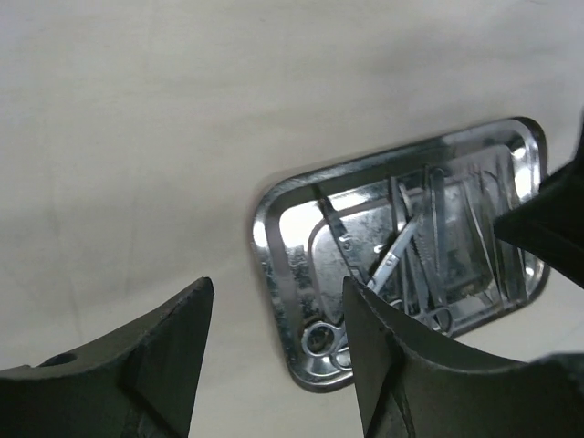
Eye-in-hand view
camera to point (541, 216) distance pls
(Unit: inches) 7.6 inches
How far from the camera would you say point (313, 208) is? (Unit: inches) 9.7 inches
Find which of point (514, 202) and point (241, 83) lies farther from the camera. point (514, 202)
